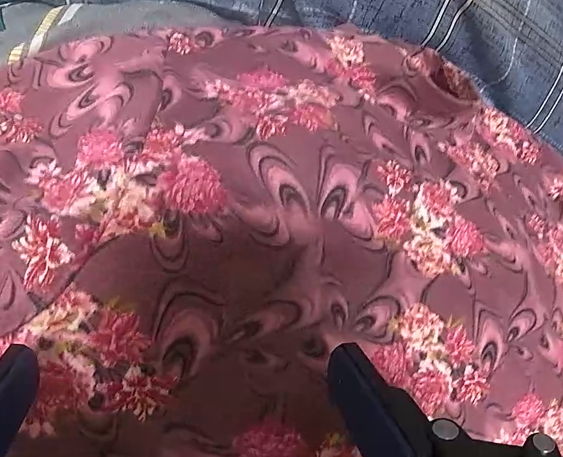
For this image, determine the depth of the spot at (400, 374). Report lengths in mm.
Somewhere near 149 millimetres.

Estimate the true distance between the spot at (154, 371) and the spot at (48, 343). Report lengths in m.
Around 0.037 metres, point to point.

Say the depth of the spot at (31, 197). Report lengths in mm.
Looks like 124 millimetres.

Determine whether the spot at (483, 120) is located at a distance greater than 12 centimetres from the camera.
Yes.

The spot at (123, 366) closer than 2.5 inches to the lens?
No.

